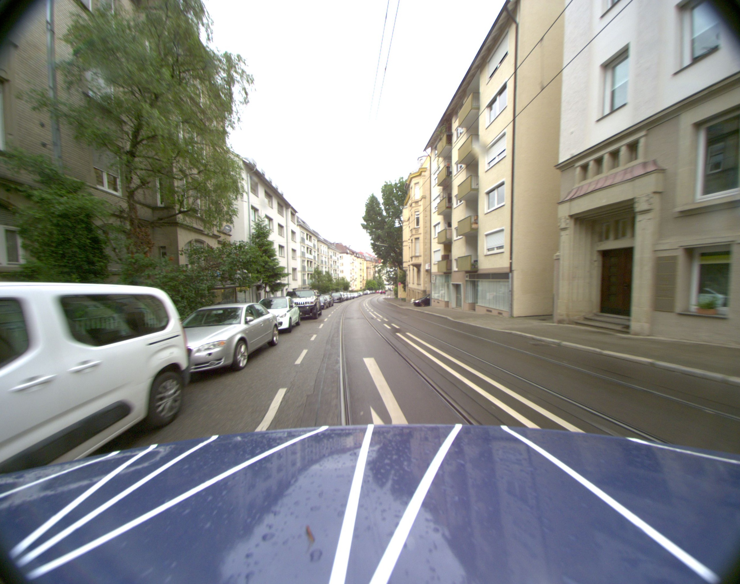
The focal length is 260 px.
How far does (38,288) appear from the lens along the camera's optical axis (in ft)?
26.1

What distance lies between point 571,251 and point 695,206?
3391 mm

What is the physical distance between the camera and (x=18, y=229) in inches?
310

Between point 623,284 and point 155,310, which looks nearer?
point 155,310

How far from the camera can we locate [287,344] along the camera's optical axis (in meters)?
8.91

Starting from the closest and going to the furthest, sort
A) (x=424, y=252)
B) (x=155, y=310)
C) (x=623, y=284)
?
(x=155, y=310) → (x=623, y=284) → (x=424, y=252)

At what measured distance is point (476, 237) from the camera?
1942 centimetres

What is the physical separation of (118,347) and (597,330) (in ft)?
41.1

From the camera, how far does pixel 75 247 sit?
9073 millimetres

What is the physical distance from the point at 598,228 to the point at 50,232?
748 inches

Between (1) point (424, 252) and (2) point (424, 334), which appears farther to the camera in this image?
(1) point (424, 252)

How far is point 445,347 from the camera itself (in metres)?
7.67

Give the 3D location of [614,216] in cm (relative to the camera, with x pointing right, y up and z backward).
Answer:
(830, 268, -888)

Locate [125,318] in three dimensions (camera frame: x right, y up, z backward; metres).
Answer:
(-2.81, -0.27, -2.97)

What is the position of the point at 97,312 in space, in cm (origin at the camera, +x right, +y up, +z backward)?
(-274, -18, -260)

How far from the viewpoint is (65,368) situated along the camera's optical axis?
2.15 m

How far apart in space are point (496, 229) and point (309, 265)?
155 feet

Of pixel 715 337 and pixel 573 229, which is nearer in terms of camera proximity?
pixel 715 337

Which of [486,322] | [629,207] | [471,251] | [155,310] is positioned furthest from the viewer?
[471,251]

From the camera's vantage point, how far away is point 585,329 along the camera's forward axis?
9607mm

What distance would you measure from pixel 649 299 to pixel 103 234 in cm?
1732

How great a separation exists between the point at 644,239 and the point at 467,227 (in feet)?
35.8

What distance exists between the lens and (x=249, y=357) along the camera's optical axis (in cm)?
608
